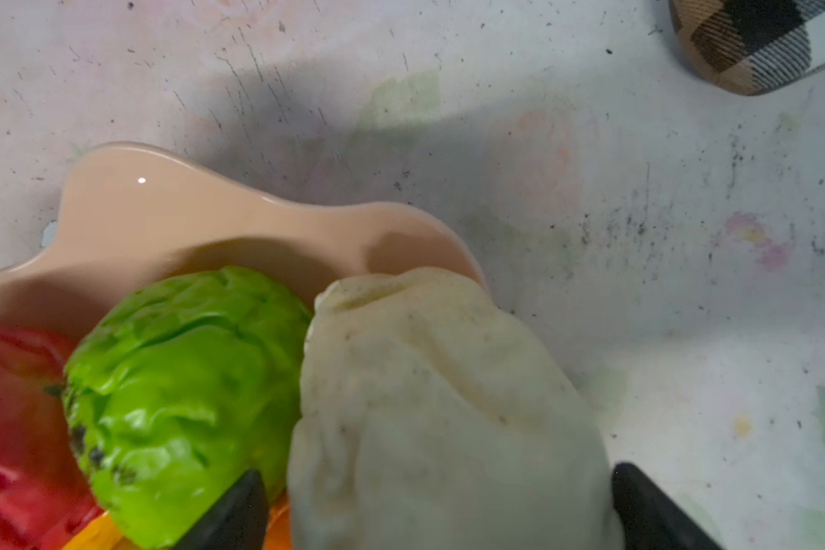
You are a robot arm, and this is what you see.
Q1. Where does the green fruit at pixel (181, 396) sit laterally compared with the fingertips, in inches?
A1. Left by 2.4in.

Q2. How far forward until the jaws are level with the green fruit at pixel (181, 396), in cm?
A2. 1.3cm.

